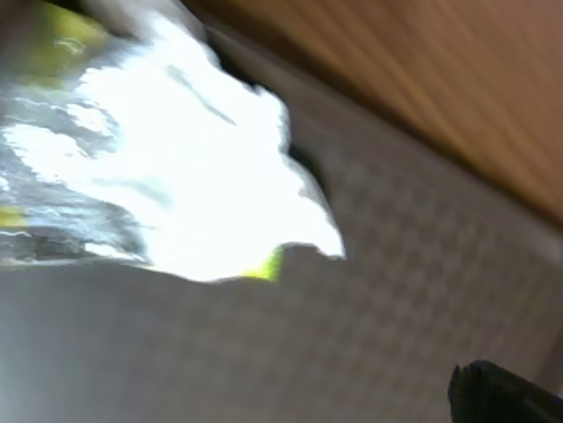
Q1. How much should the claw move across and up or down to aim at the silvery-white wrapper?
A1. left by 27 mm, up by 6 mm

Q2. Give the along-axis distance from the fingertip plane to the silvery-white wrapper.
A2. 106 mm

